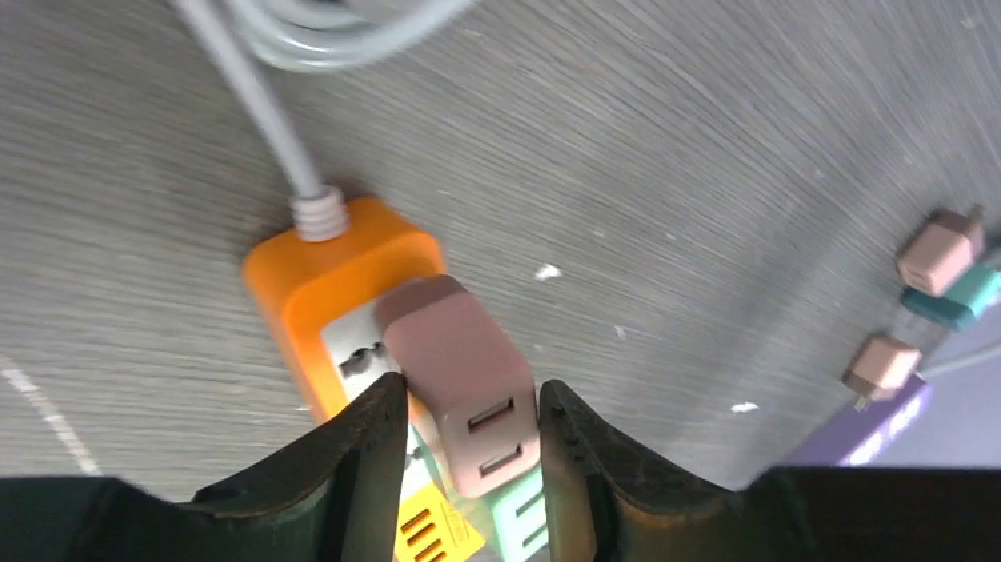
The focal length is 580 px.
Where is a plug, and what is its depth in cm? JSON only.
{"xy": [469, 376], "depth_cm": 13.4}
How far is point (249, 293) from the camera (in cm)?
17.4
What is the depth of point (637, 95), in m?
0.212
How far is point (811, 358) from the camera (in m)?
0.405
